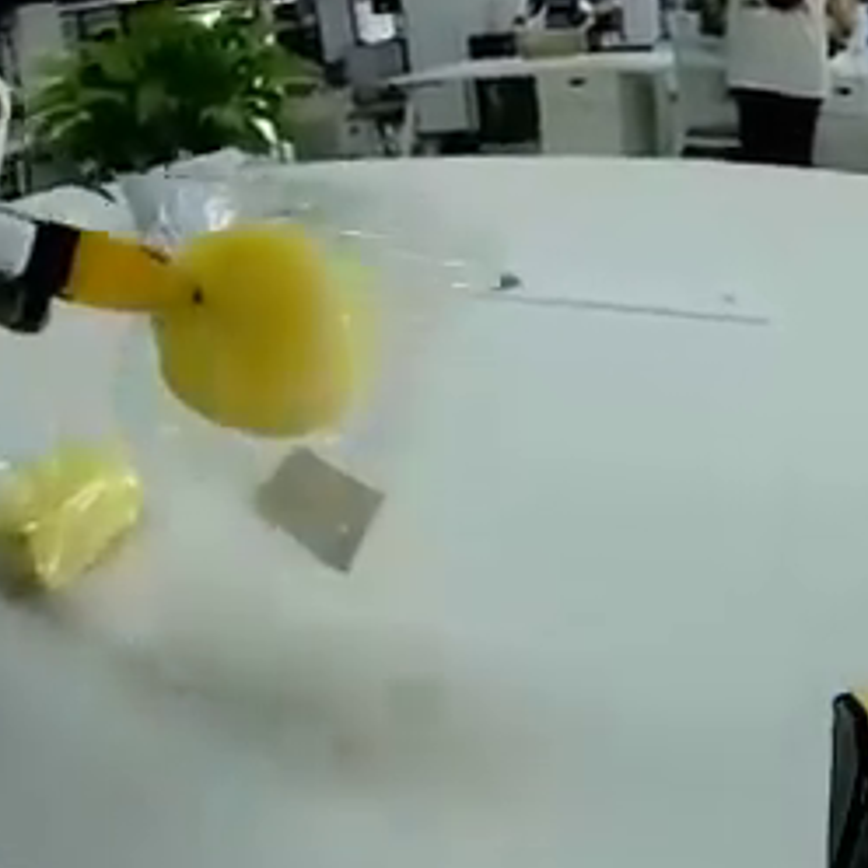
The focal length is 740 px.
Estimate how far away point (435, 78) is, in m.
3.327
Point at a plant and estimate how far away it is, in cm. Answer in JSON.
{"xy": [173, 85], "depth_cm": 78.9}
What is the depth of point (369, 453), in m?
0.447
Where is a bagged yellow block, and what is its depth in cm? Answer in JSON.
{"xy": [50, 512], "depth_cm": 36.1}
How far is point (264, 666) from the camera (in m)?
0.305
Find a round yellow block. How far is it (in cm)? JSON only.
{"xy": [267, 348], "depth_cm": 25.1}
